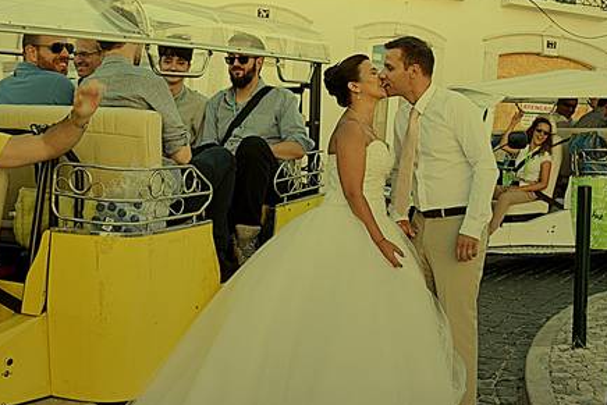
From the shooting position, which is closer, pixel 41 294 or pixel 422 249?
pixel 41 294

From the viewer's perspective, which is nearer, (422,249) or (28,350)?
(28,350)

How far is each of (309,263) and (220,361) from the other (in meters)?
0.65

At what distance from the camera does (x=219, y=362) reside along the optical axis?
14.0 ft

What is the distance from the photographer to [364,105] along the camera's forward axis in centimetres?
473

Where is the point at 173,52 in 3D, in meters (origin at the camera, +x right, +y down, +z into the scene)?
(-0.90, -1.04, 6.57)

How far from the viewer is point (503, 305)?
873 cm

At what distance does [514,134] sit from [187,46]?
8.62 meters

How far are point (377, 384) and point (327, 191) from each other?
3.46 feet

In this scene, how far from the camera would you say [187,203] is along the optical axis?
5.06m

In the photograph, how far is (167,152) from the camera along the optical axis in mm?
5539

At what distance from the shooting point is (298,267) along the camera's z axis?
4559 millimetres

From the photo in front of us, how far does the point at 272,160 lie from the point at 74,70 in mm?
2230

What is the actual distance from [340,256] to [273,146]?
2.18 meters

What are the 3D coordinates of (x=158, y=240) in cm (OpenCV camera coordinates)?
(-65, 17, 429)

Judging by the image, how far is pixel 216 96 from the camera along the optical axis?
7.25 metres

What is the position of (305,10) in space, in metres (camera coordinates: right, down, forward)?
(0.04, -3.56, 17.68)

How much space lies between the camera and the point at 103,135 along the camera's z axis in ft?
14.7

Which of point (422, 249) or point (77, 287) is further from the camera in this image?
point (422, 249)

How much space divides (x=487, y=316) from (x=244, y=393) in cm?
437

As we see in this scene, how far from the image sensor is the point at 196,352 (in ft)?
14.4
